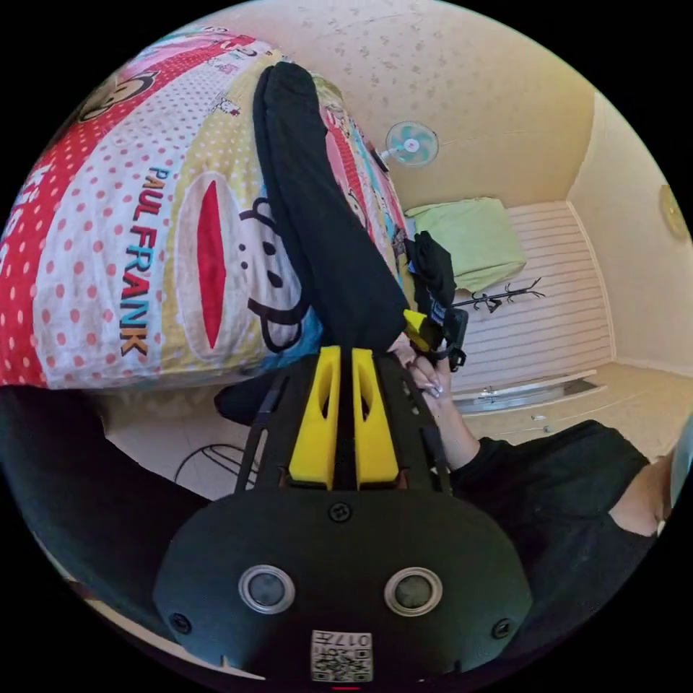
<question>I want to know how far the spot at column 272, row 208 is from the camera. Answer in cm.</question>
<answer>It's 21.7 cm away.</answer>
